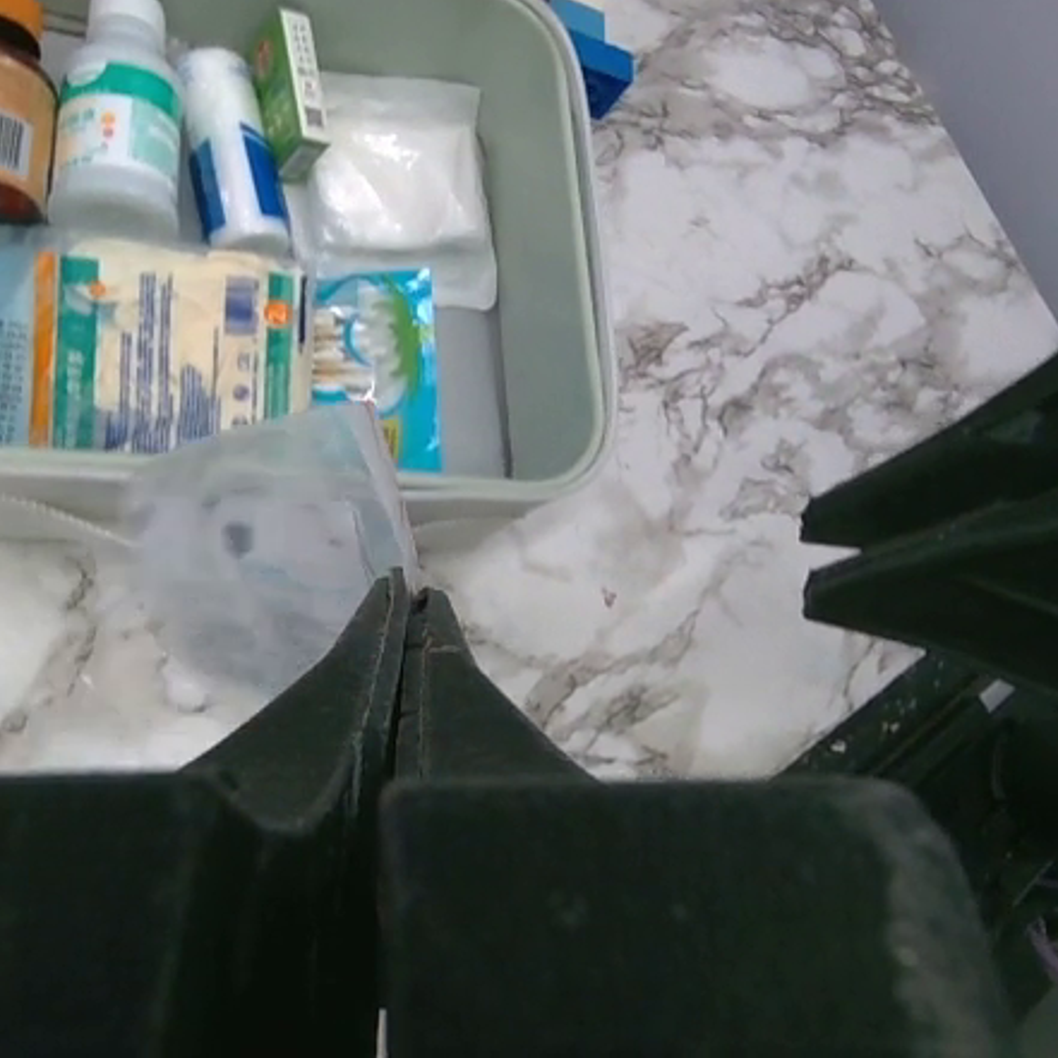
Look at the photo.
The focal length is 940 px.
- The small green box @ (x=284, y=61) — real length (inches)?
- Around 2.5 inches, longest side.
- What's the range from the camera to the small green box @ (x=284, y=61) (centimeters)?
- The depth is 37.2 centimeters.
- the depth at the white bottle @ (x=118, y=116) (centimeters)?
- About 33.1 centimeters.
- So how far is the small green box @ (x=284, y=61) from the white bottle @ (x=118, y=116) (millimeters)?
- Approximately 76 millimeters.
